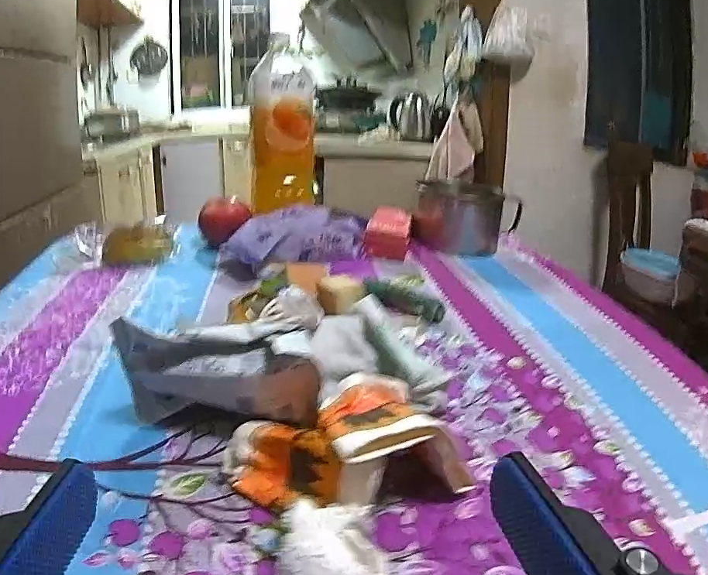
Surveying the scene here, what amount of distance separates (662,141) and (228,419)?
228.1 cm

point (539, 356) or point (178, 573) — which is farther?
point (539, 356)

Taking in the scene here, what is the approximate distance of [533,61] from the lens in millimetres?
1421

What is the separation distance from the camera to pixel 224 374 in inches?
10.48

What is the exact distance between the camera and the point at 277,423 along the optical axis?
0.914 ft

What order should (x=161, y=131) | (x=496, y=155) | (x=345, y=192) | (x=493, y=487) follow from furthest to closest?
(x=161, y=131) → (x=345, y=192) → (x=496, y=155) → (x=493, y=487)

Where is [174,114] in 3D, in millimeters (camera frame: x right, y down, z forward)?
(-1288, -1319, 3190)

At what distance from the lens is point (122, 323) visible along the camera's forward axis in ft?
0.84

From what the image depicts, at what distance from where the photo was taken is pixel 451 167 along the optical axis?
156.7 centimetres

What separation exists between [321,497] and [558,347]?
298mm

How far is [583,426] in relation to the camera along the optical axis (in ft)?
1.03

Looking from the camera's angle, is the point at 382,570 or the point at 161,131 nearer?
the point at 382,570

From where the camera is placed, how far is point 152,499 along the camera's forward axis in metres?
0.23

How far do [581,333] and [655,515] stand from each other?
0.837 feet

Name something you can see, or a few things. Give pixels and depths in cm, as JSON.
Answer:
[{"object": "grey flattened paper bag", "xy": [214, 371], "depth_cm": 27.1}, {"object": "pale grey-white rag", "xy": [354, 340], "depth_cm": 32.7}]

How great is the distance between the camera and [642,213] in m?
1.68

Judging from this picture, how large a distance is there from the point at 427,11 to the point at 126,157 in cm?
151.1

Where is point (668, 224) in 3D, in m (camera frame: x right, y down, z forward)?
(1.443, -0.320, 1.817)
